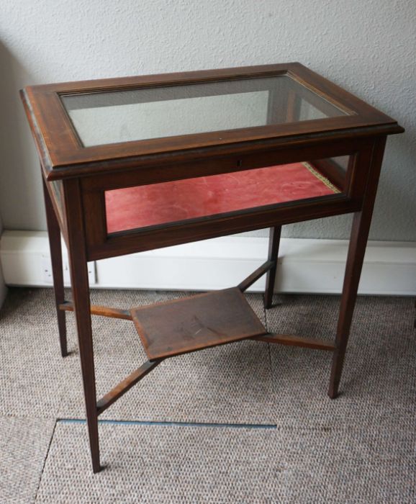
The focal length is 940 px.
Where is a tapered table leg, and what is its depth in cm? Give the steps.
Location: (82, 311)
Edge pixels: (71, 181), (97, 471)
Apparent size = sqrt((97 - 71)^2 + (471 - 181)^2) = 291 px
Actual size ≈ 49.7 cm
Distance from the camera = focal length * actual size / apparent size = 940 * 49.7 / 291 = 160.5 cm
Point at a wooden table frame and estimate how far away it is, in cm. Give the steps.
Location: (206, 158)
Edge pixels: (50, 230), (401, 129)
Apparent size = sqrt((401 - 50)^2 + (230 - 129)^2) = 365 px
Actual size ≈ 62.4 cm
Distance from the camera = focal length * actual size / apparent size = 940 * 62.4 / 365 = 160.7 cm
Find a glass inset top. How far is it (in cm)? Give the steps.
Location: (192, 109)
Edge pixels: (69, 116), (341, 109)
Apparent size = sqrt((341 - 69)^2 + (116 - 109)^2) = 272 px
Actual size ≈ 49.3 cm
Distance from the camera = focal length * actual size / apparent size = 940 * 49.3 / 272 = 170.4 cm
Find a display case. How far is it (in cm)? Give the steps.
Location: (200, 192)
Edge pixels: (50, 241), (399, 126)
Apparent size = sqrt((399 - 50)^2 + (241 - 126)^2) = 367 px
Actual size ≈ 65.2 cm
Distance from the camera = focal length * actual size / apparent size = 940 * 65.2 / 367 = 167.0 cm
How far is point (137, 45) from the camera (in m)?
2.01
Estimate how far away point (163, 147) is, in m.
1.53
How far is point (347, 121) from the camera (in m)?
1.62
